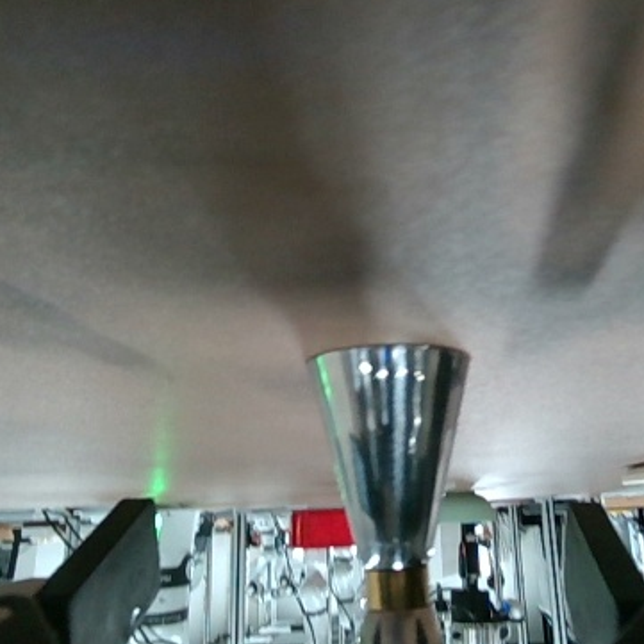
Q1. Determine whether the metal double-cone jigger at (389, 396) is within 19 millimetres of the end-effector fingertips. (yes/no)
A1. No

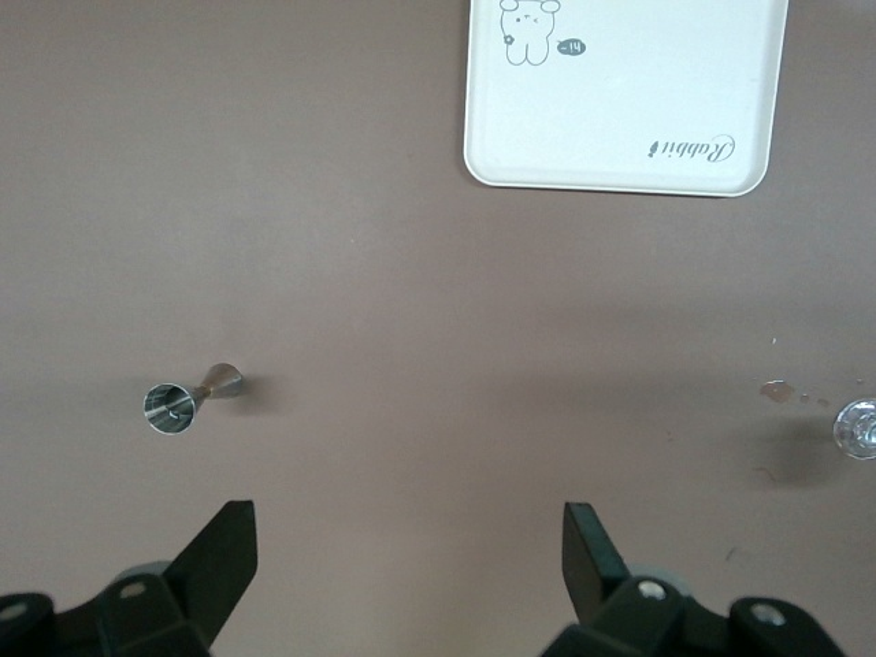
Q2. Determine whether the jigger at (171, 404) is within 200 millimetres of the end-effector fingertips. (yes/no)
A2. No

